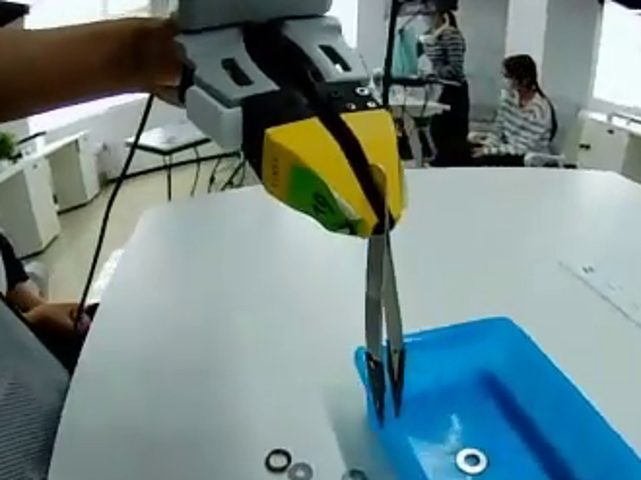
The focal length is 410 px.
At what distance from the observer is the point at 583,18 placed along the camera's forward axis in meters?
3.258

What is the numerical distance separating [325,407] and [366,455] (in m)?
0.054

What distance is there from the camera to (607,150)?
2.620 meters

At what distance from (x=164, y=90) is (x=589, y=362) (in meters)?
0.391

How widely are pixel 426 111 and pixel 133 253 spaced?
6.518 feet

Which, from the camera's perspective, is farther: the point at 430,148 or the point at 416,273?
the point at 430,148

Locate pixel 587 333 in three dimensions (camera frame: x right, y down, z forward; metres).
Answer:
(0.255, 0.082, 0.326)

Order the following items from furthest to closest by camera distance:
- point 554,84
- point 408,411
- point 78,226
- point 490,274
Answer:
point 554,84
point 78,226
point 490,274
point 408,411

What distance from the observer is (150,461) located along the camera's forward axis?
246mm

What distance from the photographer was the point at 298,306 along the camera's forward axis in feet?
1.345

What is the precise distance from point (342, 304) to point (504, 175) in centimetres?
61.2

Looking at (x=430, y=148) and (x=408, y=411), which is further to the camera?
(x=430, y=148)

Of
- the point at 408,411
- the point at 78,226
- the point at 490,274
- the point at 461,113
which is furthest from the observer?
the point at 78,226

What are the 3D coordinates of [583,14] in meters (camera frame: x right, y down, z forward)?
(2.480, -2.602, 3.239)

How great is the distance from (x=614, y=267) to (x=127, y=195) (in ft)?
13.746

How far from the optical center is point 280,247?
0.538 m

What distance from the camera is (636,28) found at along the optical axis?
11.922 ft

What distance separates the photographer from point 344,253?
50.7cm

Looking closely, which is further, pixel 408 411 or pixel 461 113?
pixel 461 113

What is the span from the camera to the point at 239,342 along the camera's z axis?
1.185 feet

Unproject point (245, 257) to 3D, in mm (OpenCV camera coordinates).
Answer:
(-96, 19, 521)

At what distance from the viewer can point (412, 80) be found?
72.48 inches

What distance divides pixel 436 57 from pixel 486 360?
2010 mm
